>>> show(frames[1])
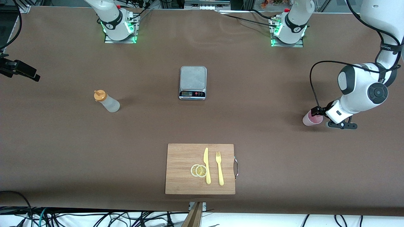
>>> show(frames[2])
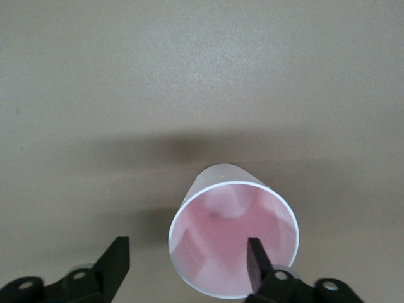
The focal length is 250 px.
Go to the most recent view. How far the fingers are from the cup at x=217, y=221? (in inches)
2.2 inches
